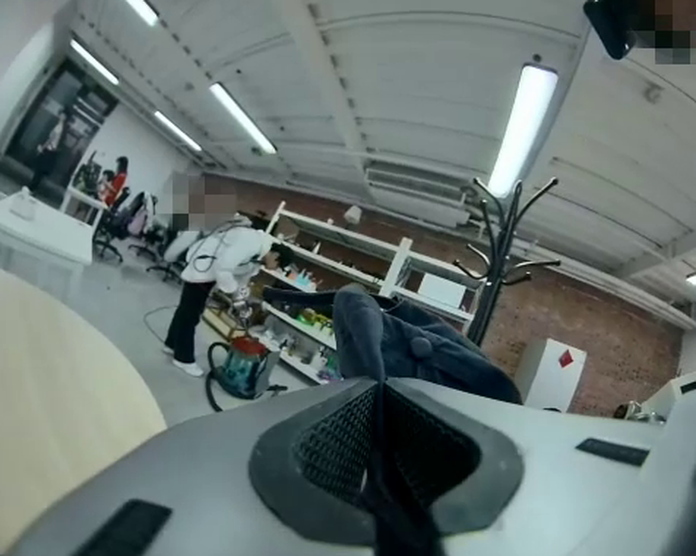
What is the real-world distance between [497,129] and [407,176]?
3.774ft

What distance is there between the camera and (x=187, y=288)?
1555mm

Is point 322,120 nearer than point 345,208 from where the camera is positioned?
Yes

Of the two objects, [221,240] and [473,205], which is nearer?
[221,240]

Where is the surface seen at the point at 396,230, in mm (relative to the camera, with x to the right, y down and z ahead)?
(716, -706, 3157)

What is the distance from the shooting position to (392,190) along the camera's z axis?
269.8cm

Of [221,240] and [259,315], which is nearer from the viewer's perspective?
[221,240]

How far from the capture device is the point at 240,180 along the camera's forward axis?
482.5 cm

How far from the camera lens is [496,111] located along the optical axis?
1236 mm

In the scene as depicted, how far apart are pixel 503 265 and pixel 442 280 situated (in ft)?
5.580

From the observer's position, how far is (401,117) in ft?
6.000

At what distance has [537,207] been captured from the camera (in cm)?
190.4

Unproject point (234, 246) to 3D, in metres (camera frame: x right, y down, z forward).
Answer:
(-0.833, -0.224, 1.553)

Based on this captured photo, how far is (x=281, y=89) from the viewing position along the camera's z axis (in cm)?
208.5

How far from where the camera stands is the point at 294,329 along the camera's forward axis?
10.194 feet

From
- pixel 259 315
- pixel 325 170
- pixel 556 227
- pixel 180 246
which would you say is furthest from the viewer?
pixel 325 170

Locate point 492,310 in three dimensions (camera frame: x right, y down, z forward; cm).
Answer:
(42.3, 10.2, 57.0)

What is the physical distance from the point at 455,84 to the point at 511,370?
121.70 inches

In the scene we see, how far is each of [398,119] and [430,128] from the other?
335 mm

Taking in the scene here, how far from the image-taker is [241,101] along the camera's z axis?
2537 mm

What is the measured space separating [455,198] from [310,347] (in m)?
2.615

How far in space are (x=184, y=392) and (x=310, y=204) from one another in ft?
10.938

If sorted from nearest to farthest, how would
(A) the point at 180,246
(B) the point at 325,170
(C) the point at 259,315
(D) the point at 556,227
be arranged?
(A) the point at 180,246
(D) the point at 556,227
(C) the point at 259,315
(B) the point at 325,170
